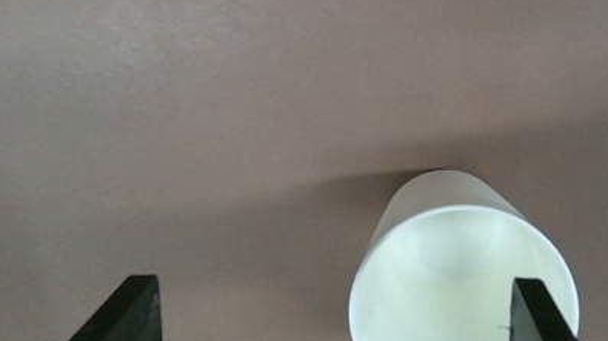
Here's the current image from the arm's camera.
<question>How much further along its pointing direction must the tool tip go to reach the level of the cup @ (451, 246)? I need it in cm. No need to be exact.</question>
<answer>11 centimeters</answer>
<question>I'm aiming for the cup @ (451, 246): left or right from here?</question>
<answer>right</answer>
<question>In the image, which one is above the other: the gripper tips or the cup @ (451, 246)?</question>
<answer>the cup @ (451, 246)</answer>
